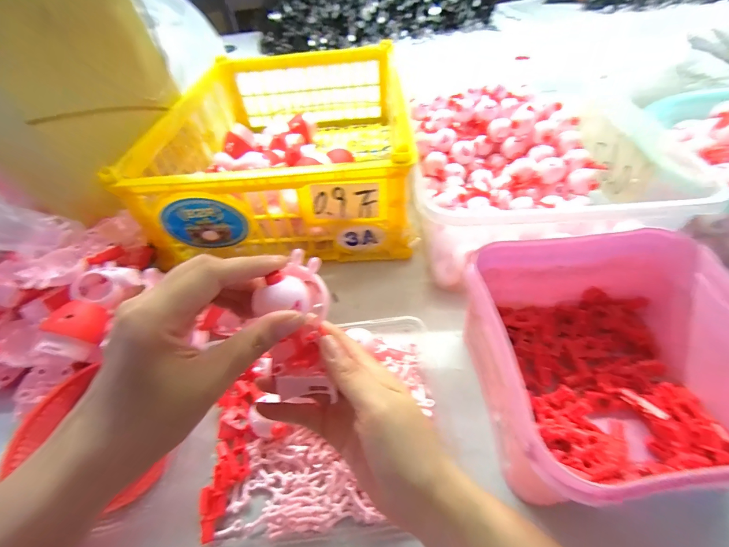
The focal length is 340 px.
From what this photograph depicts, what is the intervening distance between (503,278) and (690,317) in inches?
5.99

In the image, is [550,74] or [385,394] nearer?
[385,394]

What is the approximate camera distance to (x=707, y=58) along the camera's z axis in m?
0.561

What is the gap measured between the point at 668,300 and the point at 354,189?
1.057 ft

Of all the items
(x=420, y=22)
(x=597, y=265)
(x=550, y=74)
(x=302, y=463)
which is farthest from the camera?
(x=420, y=22)

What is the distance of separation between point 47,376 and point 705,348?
606mm

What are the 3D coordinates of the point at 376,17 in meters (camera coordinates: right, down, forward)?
(0.039, -0.834, 1.098)

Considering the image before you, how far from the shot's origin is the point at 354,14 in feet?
3.629

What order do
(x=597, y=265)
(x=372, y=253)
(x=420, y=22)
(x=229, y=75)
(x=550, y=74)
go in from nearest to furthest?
(x=597, y=265), (x=372, y=253), (x=229, y=75), (x=550, y=74), (x=420, y=22)

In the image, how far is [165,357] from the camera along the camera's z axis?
168 mm

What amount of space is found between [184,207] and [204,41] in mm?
732

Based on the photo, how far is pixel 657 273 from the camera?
312 millimetres

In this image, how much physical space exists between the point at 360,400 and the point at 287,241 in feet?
0.993

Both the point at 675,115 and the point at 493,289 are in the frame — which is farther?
the point at 675,115

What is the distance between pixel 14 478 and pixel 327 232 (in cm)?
33.3

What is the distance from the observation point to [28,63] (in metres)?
0.374

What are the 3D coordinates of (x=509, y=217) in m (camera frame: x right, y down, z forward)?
(0.129, -0.050, 0.300)

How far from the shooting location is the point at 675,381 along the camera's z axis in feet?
0.996

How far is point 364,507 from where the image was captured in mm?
259

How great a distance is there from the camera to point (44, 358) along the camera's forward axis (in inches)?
13.76

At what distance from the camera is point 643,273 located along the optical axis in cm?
32.4

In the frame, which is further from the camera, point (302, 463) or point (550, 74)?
point (550, 74)

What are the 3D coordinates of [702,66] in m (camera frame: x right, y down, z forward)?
(0.566, -0.346, 0.564)
